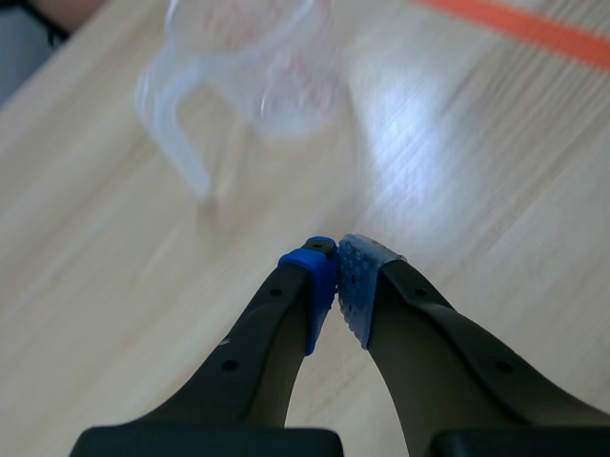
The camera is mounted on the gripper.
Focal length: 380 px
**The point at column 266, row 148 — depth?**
approx. 263 mm

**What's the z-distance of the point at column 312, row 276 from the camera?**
approx. 110 mm

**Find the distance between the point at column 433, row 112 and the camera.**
approx. 230 mm

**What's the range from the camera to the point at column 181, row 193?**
approx. 274 mm

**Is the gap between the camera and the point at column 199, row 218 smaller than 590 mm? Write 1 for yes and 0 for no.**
1

